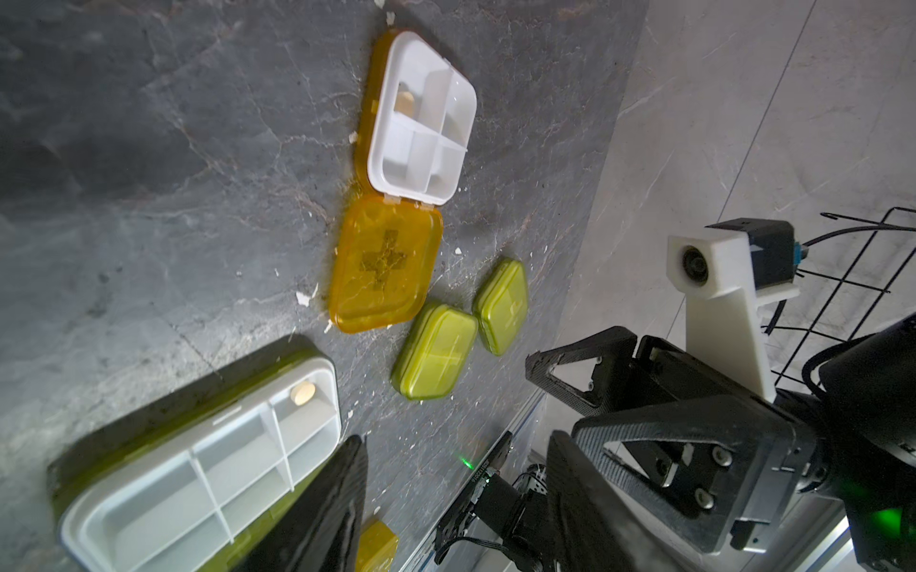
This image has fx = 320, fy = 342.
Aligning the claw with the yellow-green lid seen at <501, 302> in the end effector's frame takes 1.7 inches to the right and 2.8 inches down.
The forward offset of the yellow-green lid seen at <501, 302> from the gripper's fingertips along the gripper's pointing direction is 7.8 inches.
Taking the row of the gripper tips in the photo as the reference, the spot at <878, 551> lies below it.
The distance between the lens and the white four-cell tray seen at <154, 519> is 4.7 inches.
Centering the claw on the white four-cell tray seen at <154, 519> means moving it 4.4 inches to the left and 1.6 inches down.
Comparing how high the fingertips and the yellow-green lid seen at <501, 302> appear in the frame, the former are lower.
